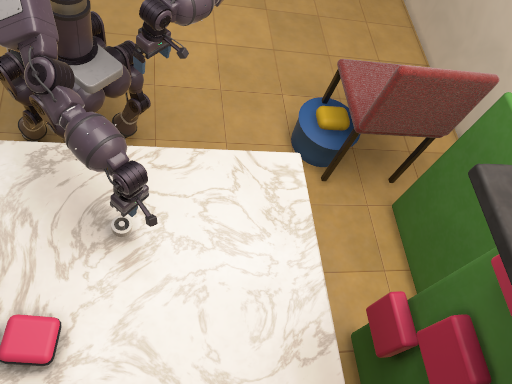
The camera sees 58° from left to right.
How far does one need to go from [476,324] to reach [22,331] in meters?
1.25

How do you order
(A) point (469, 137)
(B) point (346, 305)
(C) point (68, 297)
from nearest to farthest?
(C) point (68, 297)
(A) point (469, 137)
(B) point (346, 305)

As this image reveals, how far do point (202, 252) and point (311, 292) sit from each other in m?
0.36

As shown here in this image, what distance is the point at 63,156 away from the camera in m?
1.48

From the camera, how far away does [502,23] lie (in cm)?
267.6

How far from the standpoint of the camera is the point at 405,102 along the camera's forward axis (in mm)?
1980

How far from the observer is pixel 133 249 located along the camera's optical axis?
1380 mm

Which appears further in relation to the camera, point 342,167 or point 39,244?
point 342,167

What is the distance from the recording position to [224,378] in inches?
49.62

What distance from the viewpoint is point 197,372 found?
1252mm

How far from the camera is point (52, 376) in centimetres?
116.6

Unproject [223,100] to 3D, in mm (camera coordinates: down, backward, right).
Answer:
(-531, -2706, -189)

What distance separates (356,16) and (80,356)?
119.45 inches

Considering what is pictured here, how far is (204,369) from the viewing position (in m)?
1.26

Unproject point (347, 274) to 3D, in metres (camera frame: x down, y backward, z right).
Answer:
(0.412, -2.328, 0.457)

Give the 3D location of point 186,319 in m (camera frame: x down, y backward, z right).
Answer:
(0.359, -1.315, -0.196)

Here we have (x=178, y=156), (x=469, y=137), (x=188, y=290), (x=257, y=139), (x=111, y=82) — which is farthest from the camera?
(x=257, y=139)

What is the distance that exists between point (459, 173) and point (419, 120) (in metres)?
0.29

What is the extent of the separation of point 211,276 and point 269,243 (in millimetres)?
222

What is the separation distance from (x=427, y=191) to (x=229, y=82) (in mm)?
1294

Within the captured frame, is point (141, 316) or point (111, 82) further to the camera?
point (111, 82)

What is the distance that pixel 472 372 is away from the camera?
4.304 feet
